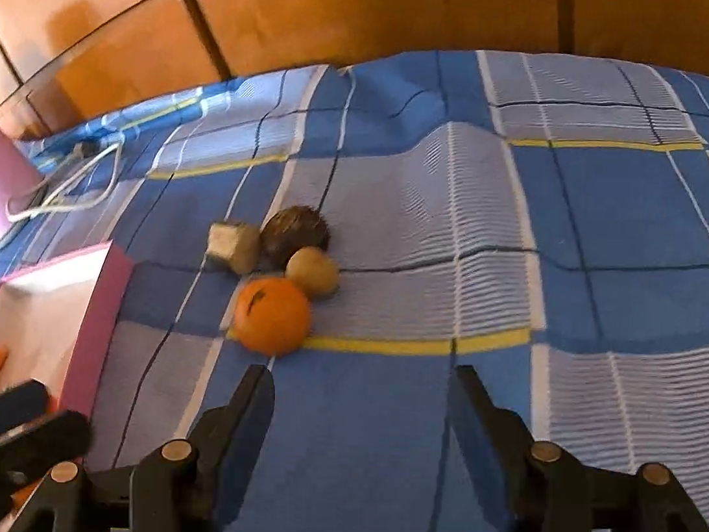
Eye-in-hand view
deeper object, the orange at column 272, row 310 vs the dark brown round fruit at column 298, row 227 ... The dark brown round fruit
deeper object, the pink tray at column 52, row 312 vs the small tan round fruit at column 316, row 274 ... The pink tray
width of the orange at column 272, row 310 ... 4 cm
